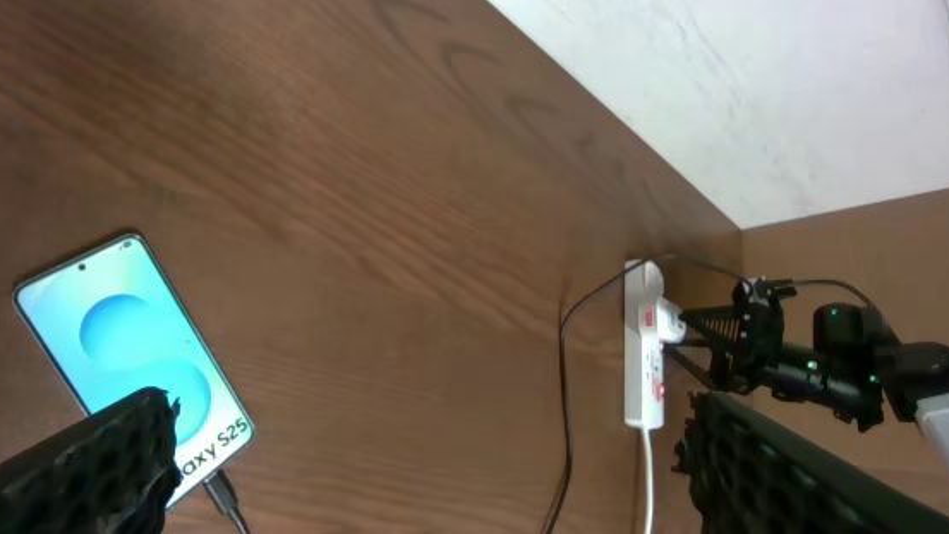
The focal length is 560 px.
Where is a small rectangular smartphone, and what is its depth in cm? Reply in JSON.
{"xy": [102, 309], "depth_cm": 30.2}
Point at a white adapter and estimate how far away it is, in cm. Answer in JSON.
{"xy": [654, 325], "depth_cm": 65.4}
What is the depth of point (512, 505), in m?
0.504
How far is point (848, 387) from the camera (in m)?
0.574
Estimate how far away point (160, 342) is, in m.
0.319
